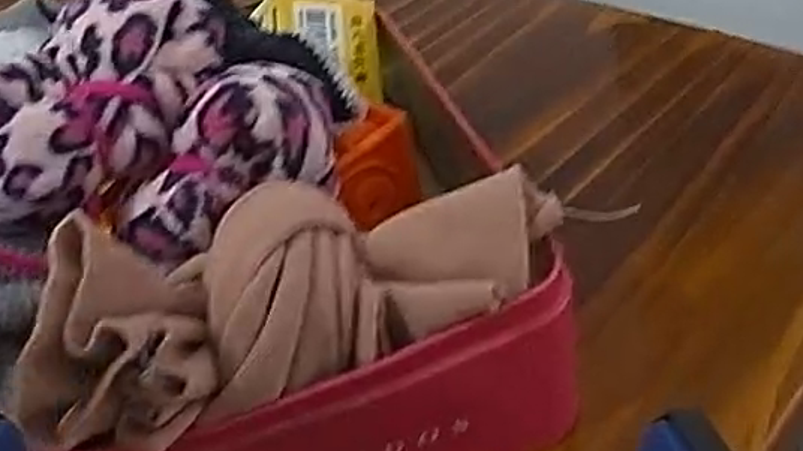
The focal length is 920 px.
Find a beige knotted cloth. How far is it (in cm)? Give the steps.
Pixel: (292, 298)
Edges: (264, 182), (299, 388)
Span in pixels = sqrt((299 - 264)^2 + (388 - 182)^2) = 209 px
Physical span: about 5.0 cm
Depth = focal length * physical span / span in pixels = 920 * 5.0 / 209 = 22.0 cm
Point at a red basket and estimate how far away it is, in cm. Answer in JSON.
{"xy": [484, 393], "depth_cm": 22.3}
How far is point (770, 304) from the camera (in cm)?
27.0
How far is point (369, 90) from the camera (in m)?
0.352
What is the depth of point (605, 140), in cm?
36.4
